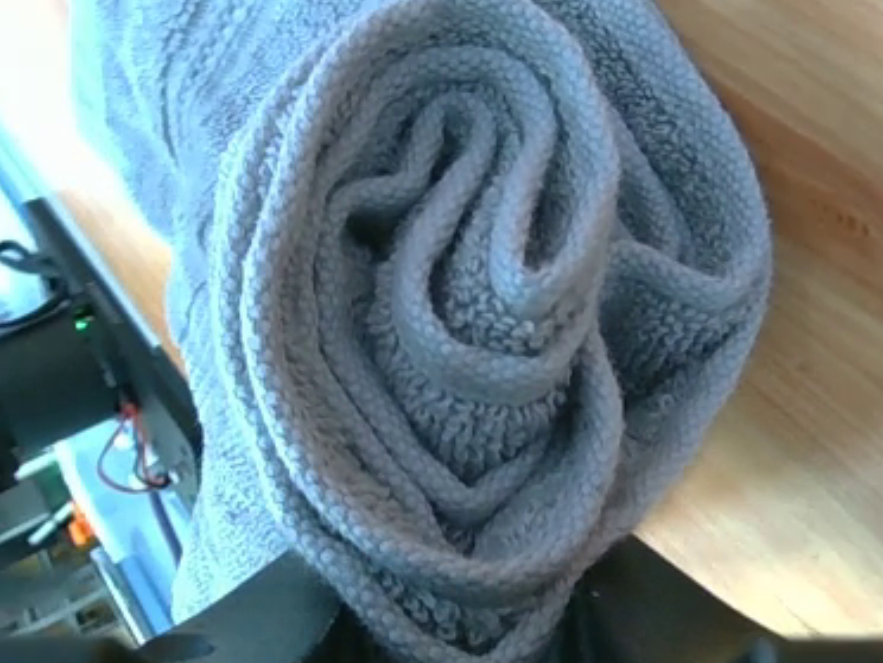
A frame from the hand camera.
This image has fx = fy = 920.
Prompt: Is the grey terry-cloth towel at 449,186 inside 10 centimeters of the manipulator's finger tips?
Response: yes

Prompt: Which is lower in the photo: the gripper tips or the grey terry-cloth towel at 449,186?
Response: the gripper tips

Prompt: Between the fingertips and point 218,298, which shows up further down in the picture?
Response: the fingertips

